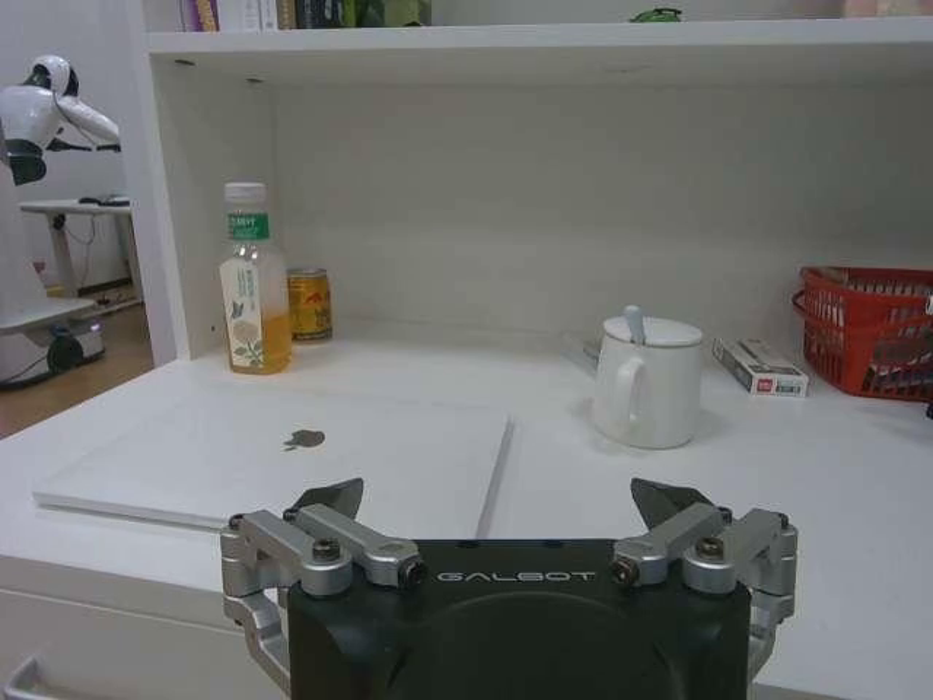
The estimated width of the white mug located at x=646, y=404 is 8.4 cm.
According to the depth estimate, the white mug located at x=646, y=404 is 47.3 cm from the camera.
